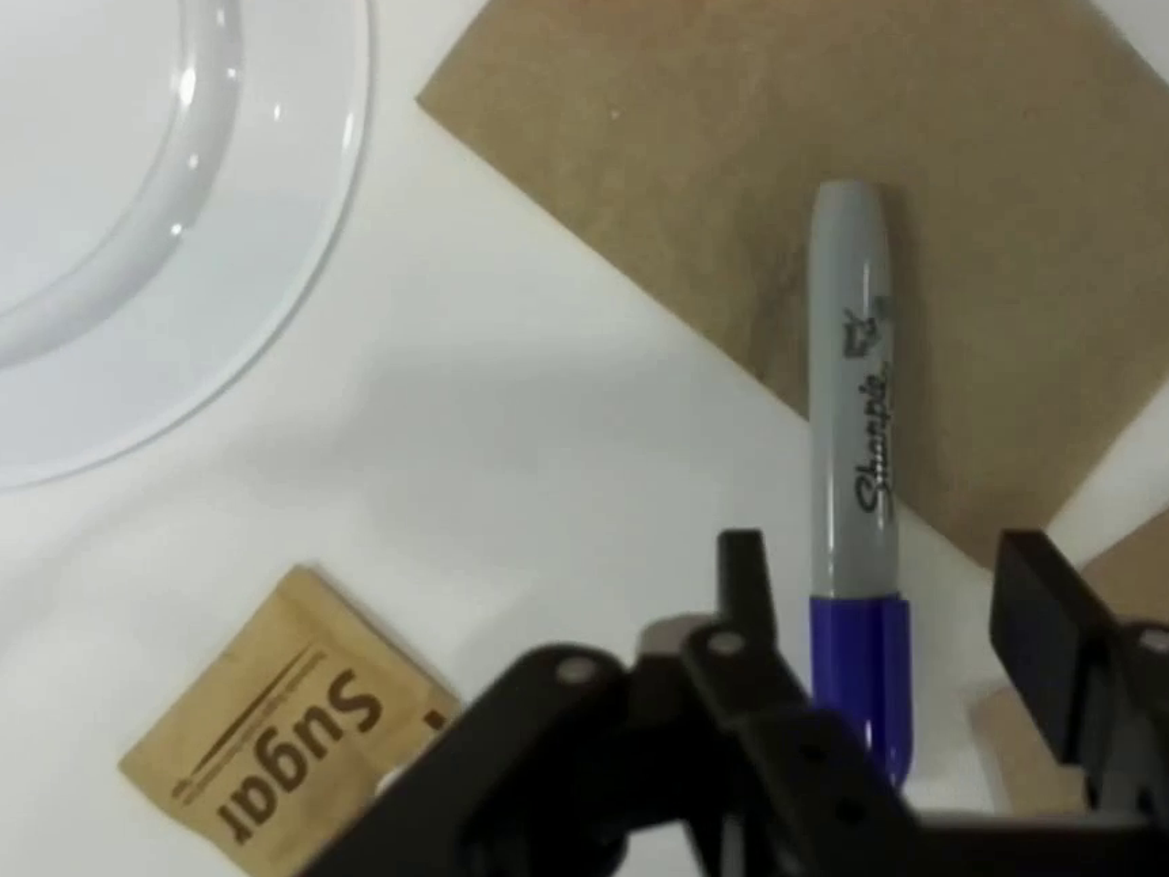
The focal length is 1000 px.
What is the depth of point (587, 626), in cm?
22.5
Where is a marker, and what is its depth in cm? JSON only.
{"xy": [861, 659], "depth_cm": 21.2}
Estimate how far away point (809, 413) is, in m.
0.22
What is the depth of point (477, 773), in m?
0.10
